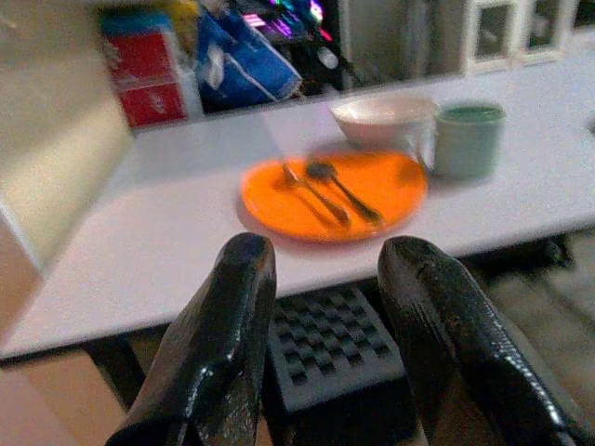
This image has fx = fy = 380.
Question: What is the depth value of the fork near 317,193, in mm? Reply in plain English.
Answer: The distance from the camera to the fork near 317,193 is 443 millimetres.

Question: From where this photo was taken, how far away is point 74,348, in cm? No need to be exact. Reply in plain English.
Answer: Relative to the camera, point 74,348 sits at a depth of 31 centimetres.

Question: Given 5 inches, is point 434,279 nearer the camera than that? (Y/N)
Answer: Y.

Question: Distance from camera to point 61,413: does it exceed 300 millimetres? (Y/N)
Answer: Y.

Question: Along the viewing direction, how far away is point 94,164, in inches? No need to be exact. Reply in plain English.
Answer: Point 94,164 appears at a camera distance of 27 inches.

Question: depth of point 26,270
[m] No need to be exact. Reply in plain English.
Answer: The distance between the lens and point 26,270 is 0.43 metres.

